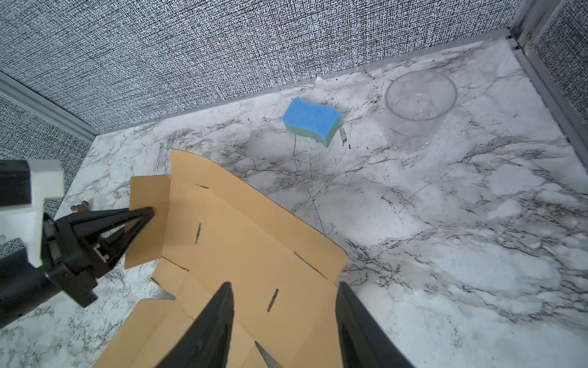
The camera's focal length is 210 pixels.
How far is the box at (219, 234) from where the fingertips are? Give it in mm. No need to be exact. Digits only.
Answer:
226
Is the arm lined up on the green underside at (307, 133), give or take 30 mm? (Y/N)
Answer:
N.
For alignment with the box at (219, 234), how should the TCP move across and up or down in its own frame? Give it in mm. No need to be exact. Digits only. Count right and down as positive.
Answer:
-93, 116
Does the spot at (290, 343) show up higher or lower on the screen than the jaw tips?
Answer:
Lower.
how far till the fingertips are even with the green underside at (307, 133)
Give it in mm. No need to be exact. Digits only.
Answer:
334
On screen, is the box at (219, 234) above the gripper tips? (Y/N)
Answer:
Y.
